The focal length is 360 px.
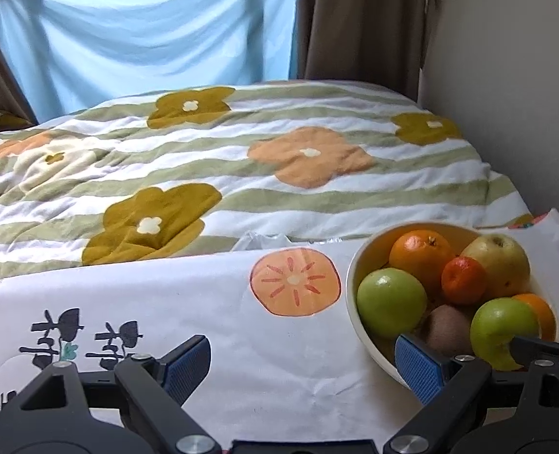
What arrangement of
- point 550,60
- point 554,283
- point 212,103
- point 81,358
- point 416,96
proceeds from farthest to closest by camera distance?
1. point 416,96
2. point 212,103
3. point 550,60
4. point 554,283
5. point 81,358

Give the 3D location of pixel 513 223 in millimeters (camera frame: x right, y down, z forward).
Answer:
(478, -16, 637)

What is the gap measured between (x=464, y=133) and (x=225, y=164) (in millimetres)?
874

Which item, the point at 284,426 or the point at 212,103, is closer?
the point at 284,426

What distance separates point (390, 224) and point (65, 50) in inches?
57.18

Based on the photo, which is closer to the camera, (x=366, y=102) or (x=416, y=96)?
(x=366, y=102)

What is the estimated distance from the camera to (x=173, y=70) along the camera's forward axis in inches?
54.78

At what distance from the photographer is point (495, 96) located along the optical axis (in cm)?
95.6

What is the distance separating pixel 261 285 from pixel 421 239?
148mm

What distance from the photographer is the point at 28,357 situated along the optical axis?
0.844 ft

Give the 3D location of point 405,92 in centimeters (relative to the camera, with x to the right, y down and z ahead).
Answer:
(51.8, -57.8, 139.6)

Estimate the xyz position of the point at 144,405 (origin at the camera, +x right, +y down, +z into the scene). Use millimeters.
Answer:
(-32, 41, 74)

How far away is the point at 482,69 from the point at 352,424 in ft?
3.870

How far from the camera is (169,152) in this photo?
88.6 centimetres

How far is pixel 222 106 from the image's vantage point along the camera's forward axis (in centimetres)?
106.9

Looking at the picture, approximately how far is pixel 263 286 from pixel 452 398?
0.260 m

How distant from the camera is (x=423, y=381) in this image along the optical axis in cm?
10.9

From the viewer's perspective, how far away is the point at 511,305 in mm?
201

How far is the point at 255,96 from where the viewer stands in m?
1.111

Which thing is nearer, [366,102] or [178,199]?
[178,199]

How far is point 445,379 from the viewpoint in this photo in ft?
0.313

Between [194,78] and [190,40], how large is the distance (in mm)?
174

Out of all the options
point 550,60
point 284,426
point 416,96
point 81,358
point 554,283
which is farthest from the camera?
point 416,96
